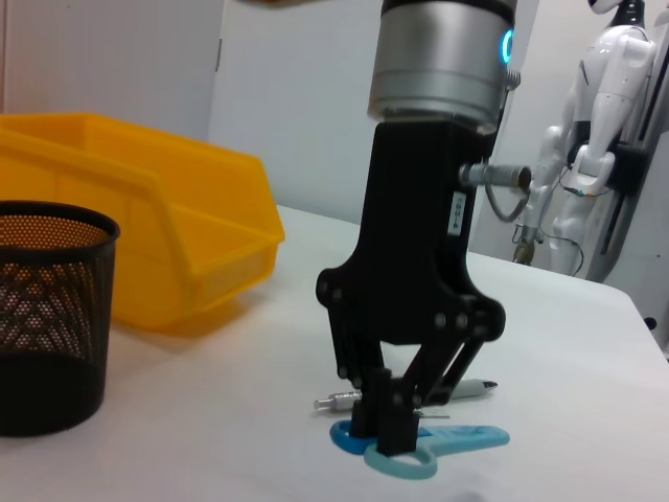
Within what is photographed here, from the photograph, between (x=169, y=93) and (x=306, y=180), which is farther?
(x=306, y=180)

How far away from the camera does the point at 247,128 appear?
90.5 centimetres

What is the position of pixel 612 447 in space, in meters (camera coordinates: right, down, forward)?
(0.192, 0.130, 0.433)

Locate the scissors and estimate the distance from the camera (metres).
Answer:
(460, 440), 0.347 metres

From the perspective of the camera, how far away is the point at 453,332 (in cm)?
28.0

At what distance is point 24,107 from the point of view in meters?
0.555

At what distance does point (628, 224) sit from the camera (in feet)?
6.235

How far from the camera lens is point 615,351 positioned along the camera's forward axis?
596mm

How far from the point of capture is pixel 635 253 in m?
1.912

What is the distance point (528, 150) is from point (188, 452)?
2306mm

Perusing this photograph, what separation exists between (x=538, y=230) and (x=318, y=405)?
6.875 feet

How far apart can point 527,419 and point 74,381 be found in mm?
296

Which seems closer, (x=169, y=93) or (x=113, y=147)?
(x=113, y=147)

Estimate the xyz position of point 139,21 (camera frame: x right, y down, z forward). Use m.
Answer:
(-0.200, -0.249, 0.688)

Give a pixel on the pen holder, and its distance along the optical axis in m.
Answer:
(47, 315), 0.318 m

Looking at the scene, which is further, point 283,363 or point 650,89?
point 650,89

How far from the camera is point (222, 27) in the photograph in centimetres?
87.8

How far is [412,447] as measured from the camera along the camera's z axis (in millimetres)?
306

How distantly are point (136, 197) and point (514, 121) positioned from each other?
223.4 centimetres
